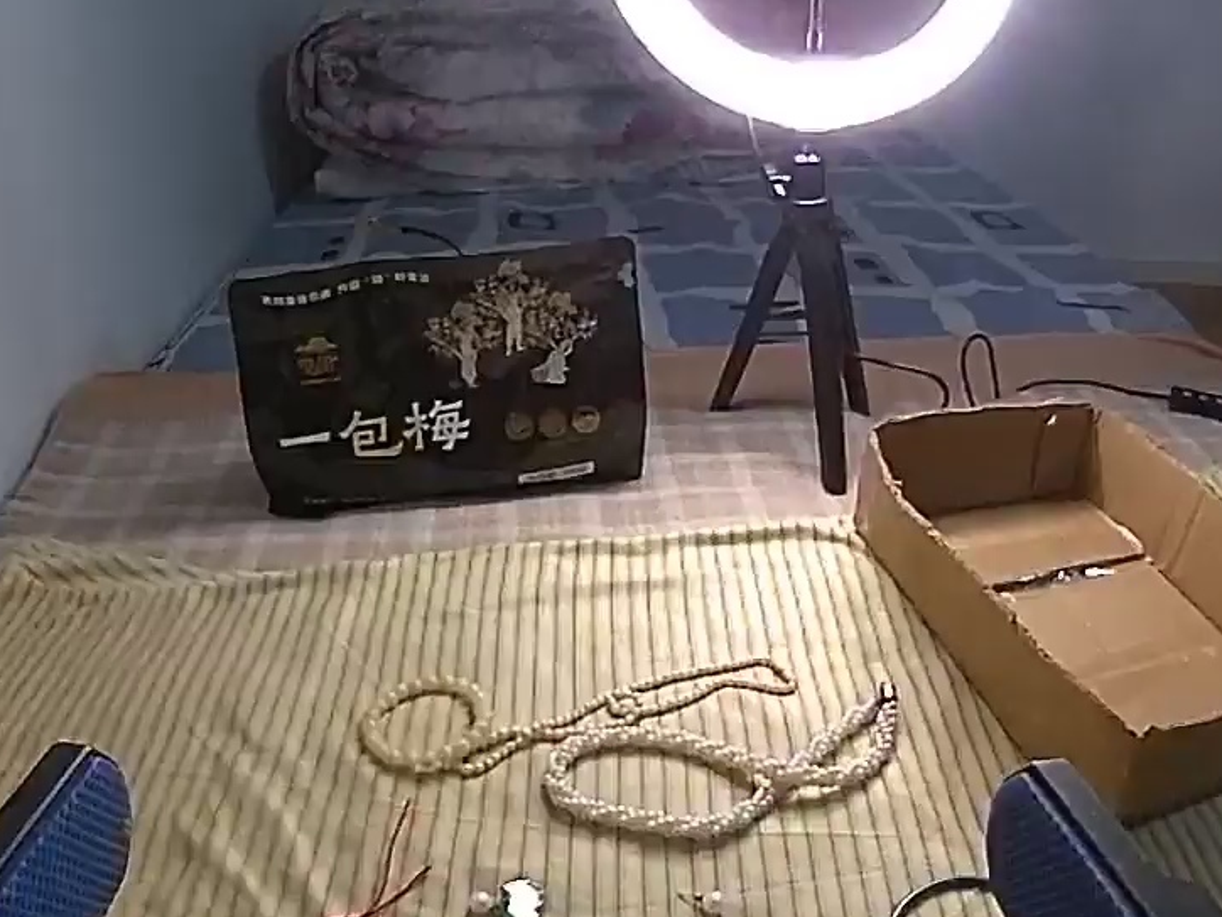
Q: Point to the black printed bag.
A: (439, 380)
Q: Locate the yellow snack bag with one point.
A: I can't find the yellow snack bag in this picture.
